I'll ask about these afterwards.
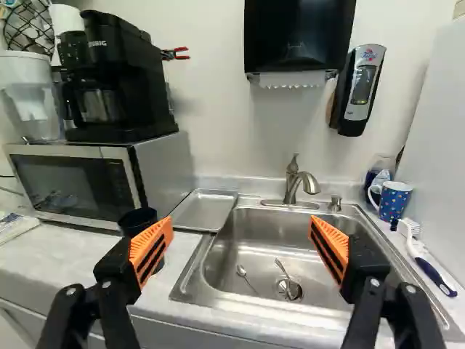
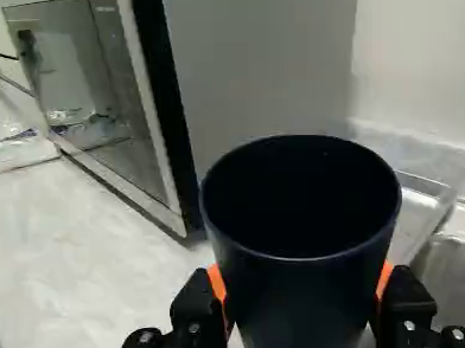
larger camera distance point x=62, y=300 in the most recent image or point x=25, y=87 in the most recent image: Point x=25, y=87 in the most recent image.
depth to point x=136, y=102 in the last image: 328 mm.
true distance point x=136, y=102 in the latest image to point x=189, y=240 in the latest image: 201 mm.
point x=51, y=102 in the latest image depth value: 597 mm.
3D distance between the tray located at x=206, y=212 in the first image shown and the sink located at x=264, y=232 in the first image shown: 263 mm.
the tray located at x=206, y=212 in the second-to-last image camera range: 713 mm.
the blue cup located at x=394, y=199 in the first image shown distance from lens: 622 mm.
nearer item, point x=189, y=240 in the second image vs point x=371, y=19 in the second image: Point x=189, y=240 in the second image.
